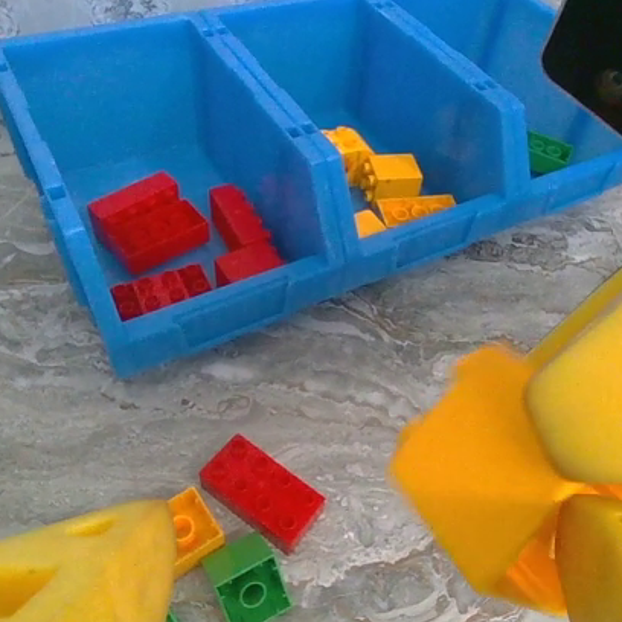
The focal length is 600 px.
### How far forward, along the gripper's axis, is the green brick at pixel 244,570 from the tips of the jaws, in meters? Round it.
0.13 m.

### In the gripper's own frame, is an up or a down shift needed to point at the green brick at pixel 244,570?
Down.

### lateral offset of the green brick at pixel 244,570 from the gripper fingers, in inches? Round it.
Left 2 in.

